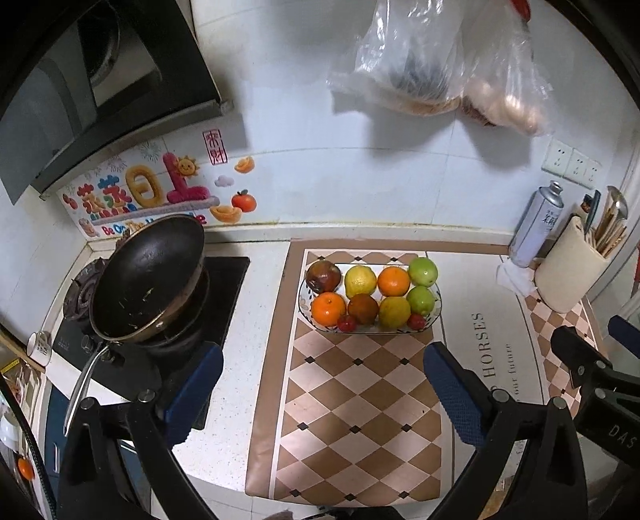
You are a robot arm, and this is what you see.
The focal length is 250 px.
Q: camera to the wok located at x=148, y=276 distance pls
Report lengths in centimeters. Number only.
A: 47.5
Q: Does the worktop located at x=256, y=320 sit beyond the 90 centimetres mark from the camera? Yes or no?
A: no
Q: Check which of the brown fruit located at x=363, y=308 and the spot at x=333, y=437 is farther from the camera.
A: brown fruit located at x=363, y=308
Q: is the lemon located at x=360, y=281 nearer to camera compared to the mat located at x=360, y=400
Yes or no?
A: no
Q: I want to know how far the green fruit located at x=423, y=272 is from the camera. Report lengths in centimeters. Number only.
A: 42.9
Q: Find the distance between the dark red fruit located at x=323, y=276 and the camera. Report lengths in centimeters. Number only.
A: 44.5
